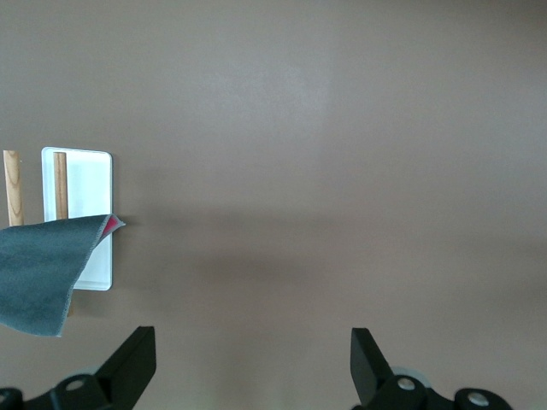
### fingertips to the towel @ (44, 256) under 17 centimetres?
No

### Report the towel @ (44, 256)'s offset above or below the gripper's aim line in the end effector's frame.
Down 2.4 centimetres

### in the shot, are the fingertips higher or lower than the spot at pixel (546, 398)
Higher

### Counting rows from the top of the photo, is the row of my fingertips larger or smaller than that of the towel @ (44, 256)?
Larger

